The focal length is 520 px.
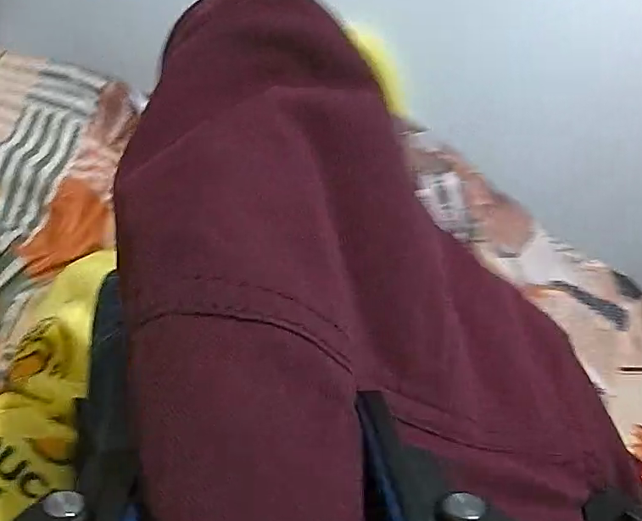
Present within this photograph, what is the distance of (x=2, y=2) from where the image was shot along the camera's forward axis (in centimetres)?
112.9

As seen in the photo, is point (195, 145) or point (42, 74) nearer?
point (195, 145)

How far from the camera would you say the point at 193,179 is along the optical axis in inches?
4.52

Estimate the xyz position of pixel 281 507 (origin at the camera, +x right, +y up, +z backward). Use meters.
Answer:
(-0.006, -0.041, -0.079)

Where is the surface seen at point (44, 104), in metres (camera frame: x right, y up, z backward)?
(-0.388, 0.228, -0.645)

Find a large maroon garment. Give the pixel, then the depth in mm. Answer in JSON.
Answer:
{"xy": [264, 274], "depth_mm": 105}

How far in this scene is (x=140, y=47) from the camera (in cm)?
125.4

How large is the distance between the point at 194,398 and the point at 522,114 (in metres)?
1.452

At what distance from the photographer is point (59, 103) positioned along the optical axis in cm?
65.7

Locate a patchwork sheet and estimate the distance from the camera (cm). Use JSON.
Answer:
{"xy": [43, 155], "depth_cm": 60.0}

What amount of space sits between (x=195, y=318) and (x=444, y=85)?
1352 millimetres

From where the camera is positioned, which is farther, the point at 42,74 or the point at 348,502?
the point at 42,74

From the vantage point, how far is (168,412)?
0.085 meters

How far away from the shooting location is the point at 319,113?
14.4 centimetres

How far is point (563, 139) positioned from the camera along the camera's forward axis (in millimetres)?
1379

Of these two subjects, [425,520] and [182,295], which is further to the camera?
[182,295]

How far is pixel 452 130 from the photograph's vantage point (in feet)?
4.585

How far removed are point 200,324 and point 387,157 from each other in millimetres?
79

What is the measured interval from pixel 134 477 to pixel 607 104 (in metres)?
1.563
